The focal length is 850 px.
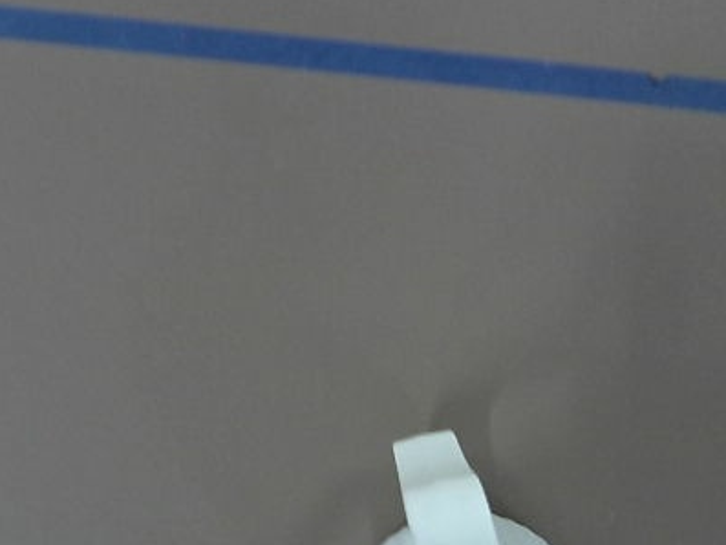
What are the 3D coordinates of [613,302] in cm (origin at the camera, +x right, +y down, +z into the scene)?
(7.9, 1.0, 26.8)

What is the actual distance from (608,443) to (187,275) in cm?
14.3

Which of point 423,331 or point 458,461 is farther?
point 423,331

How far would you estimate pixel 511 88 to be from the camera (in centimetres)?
26.7

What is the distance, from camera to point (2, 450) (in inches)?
10.55

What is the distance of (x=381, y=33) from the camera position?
0.27 m

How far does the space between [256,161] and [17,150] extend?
0.07 m

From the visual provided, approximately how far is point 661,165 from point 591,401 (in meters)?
0.08

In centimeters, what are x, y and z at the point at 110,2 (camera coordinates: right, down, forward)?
(-7.8, -8.4, 26.6)

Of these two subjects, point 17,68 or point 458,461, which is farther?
point 17,68

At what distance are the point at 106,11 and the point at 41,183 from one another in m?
0.06

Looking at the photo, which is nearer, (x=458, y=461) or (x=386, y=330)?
(x=458, y=461)

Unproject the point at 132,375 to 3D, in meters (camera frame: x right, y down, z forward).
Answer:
(-0.073, 0.033, 0.268)

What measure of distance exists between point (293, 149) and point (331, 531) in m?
0.12

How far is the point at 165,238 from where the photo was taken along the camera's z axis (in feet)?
0.88

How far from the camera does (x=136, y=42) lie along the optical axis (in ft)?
0.87

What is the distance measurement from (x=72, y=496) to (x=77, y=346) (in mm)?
48

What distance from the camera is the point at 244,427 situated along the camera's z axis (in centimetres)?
26.8

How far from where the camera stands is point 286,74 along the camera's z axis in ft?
0.88

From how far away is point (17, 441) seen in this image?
0.27 m

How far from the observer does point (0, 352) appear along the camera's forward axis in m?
0.27
